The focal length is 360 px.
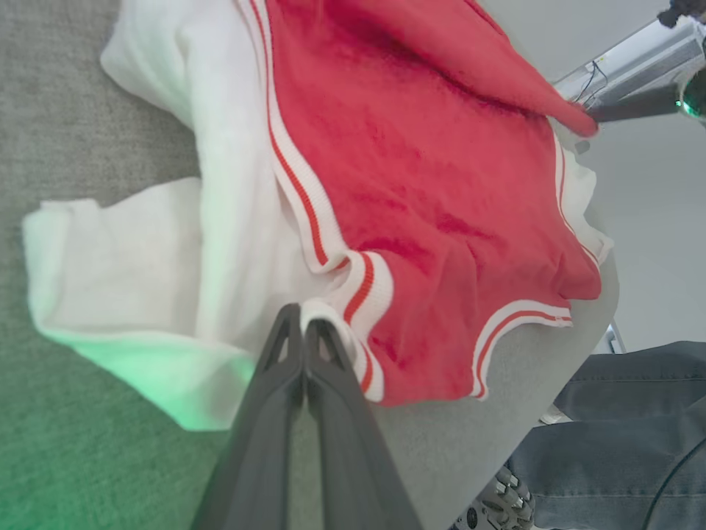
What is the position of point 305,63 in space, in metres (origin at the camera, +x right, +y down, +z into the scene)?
(-0.021, -0.091, 0.157)

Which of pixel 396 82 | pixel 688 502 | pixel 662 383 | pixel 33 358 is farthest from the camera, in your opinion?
pixel 662 383

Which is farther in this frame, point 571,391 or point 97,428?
point 571,391

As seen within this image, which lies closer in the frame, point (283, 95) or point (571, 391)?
point (283, 95)

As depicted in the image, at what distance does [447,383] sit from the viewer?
0.606 ft

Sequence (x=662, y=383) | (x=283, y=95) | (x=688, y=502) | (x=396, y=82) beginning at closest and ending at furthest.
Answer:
(x=283, y=95) < (x=396, y=82) < (x=688, y=502) < (x=662, y=383)

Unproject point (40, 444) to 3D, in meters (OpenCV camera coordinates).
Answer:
(-0.072, 0.042, 0.074)

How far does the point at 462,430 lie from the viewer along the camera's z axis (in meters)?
0.220

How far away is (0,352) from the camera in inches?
2.80

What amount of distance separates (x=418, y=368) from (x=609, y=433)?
58.3 centimetres

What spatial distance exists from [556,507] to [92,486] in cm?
66.8

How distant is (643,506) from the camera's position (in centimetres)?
50.8

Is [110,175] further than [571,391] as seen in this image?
No

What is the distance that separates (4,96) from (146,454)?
104 millimetres

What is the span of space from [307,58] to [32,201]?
0.126 metres

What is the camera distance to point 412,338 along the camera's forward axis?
16.5 centimetres

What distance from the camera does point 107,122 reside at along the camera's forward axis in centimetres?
9.7

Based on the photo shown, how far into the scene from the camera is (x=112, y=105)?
99 millimetres

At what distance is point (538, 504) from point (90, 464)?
2.197ft

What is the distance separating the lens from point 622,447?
55.4 centimetres

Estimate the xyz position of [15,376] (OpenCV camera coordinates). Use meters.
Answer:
(-0.077, 0.026, 0.073)

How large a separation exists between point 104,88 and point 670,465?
71.8 centimetres

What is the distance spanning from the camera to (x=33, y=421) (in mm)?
74
